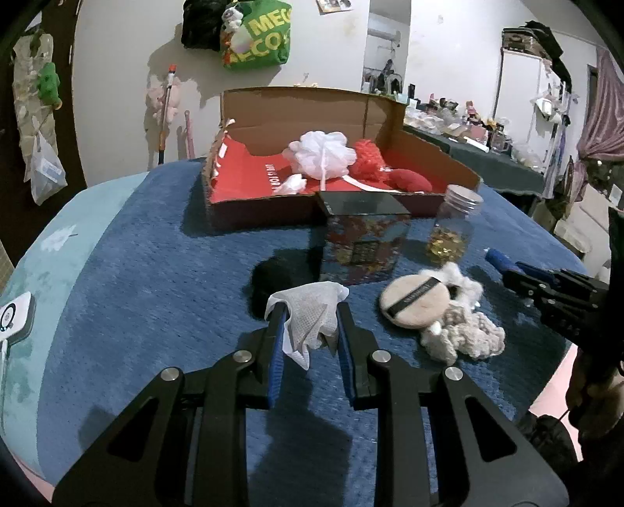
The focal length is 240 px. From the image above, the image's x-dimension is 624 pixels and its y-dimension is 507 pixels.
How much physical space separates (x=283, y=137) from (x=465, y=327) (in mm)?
432

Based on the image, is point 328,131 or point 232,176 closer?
point 232,176

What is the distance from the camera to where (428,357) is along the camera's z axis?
0.142 m

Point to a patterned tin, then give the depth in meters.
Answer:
[362, 249], 0.176 meters

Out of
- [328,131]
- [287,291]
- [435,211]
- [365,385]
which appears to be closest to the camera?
[365,385]

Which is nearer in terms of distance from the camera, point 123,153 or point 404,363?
point 404,363

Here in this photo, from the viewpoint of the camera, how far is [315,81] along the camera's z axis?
3.568ft

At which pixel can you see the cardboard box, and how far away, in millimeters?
(254, 210), 227 millimeters

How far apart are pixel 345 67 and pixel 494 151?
3.327ft

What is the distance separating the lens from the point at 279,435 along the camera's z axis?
0.326ft

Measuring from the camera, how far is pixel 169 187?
32.0 centimetres

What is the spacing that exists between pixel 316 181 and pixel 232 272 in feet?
0.659

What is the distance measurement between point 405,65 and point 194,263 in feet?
5.326

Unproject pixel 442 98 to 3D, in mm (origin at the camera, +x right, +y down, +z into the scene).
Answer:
(885, -1006, 1192)

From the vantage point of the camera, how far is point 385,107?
0.429 m

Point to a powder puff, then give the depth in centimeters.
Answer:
(413, 300), 16.4 centimeters

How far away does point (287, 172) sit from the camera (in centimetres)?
37.4

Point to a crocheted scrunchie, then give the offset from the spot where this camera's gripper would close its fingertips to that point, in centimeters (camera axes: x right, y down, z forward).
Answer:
[463, 339], offset (10.1, 2.4, -0.5)

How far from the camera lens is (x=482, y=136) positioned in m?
1.174

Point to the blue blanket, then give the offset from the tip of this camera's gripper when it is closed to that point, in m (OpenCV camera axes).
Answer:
(155, 296), offset (-0.124, 0.003, 0.033)

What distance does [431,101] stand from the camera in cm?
115.7

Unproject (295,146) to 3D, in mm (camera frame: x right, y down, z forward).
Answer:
(-21, -149, 329)
